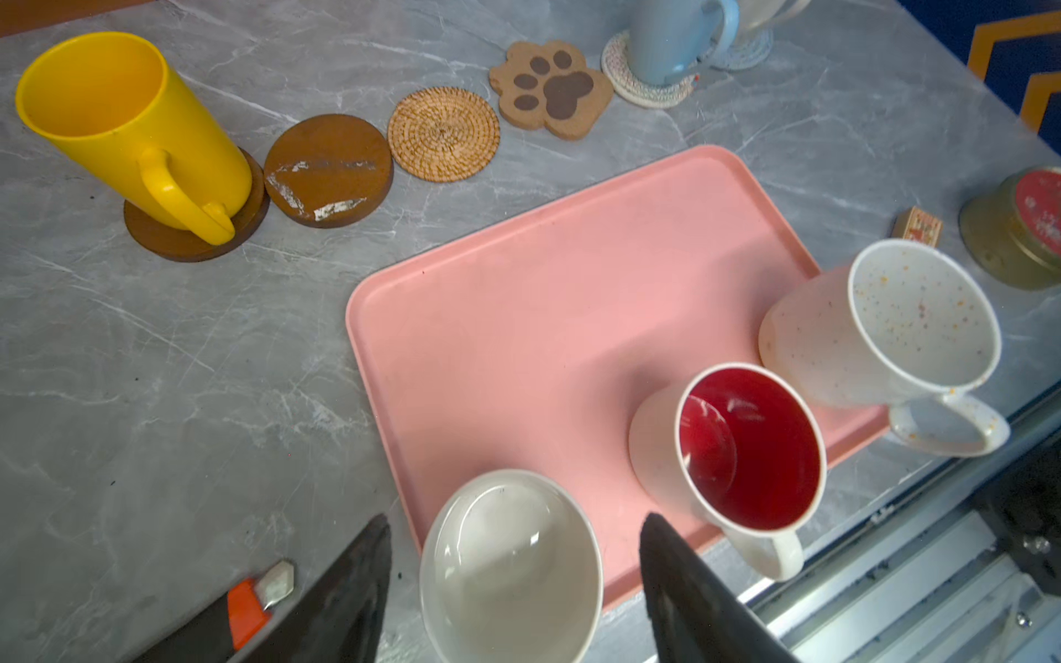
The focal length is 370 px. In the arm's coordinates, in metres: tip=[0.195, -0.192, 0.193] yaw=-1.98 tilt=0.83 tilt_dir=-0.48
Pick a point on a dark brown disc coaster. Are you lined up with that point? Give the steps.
Dark brown disc coaster: pixel (329, 167)
Where the gripper would land if it went straight down: (496, 500)
Gap right in the picture ≈ -0.149 m
Gap up in the picture ≈ 0.256 m
Picture right, in the arm's axes = (cos(yaw), sin(yaw)) = (cos(-1.98), sin(-1.98)) = (-0.398, -0.917)
Picture up, in the arm's axes = (-sin(yaw), cos(yaw)) = (0.917, -0.398)
Move = gap right × picture right + gap up × picture up = -0.149 × (-0.398, -0.917) + 0.256 × (0.917, -0.398) = (0.294, 0.035) m
New position = tip + move = (0.195, -0.192) + (0.294, 0.035) = (0.489, -0.157) m
Distance to move = √(0.294² + 0.035²) = 0.296 m
Lined up (within 0.02 m)? 0.296 ≥ 0.02, so no
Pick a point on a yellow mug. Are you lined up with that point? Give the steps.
Yellow mug: pixel (101, 98)
Where the gripper would land if it went straight down: (496, 500)
Gap right in the picture ≈ -0.272 m
Gap up in the picture ≈ 0.242 m
Picture right, in the arm's axes = (cos(yaw), sin(yaw)) = (cos(-1.98), sin(-1.98)) = (-0.398, -0.917)
Picture up, in the arm's axes = (-sin(yaw), cos(yaw)) = (0.917, -0.398)
Move = gap right × picture right + gap up × picture up = -0.272 × (-0.398, -0.917) + 0.242 × (0.917, -0.398) = (0.330, 0.153) m
New position = tip + move = (0.195, -0.192) + (0.330, 0.153) = (0.525, -0.039) m
Distance to move = √(0.330² + 0.153²) = 0.364 m
Lined up (within 0.02 m)? 0.364 ≥ 0.02, so no
